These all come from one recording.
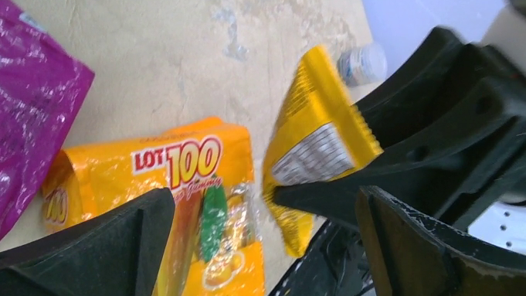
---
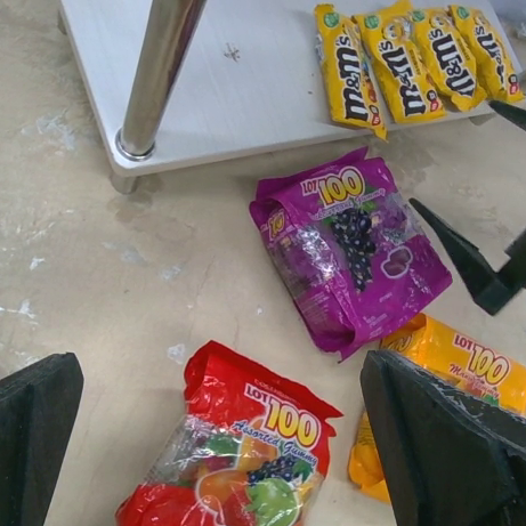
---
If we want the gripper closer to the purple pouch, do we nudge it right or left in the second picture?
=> right
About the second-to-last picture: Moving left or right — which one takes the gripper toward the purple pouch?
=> left
